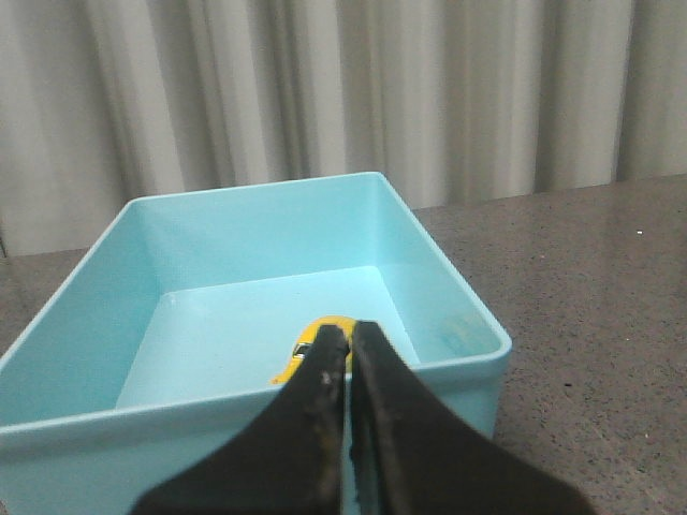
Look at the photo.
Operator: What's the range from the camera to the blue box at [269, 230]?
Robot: 52.2 cm
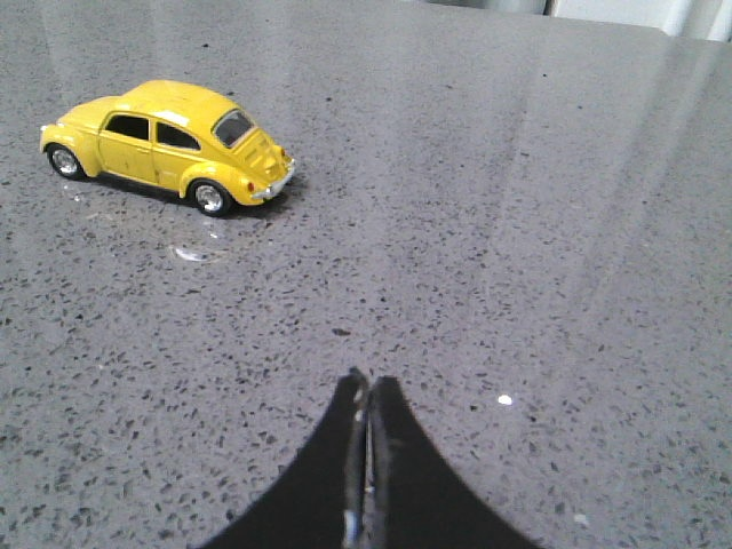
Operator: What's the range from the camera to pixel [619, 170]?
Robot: 31.0 cm
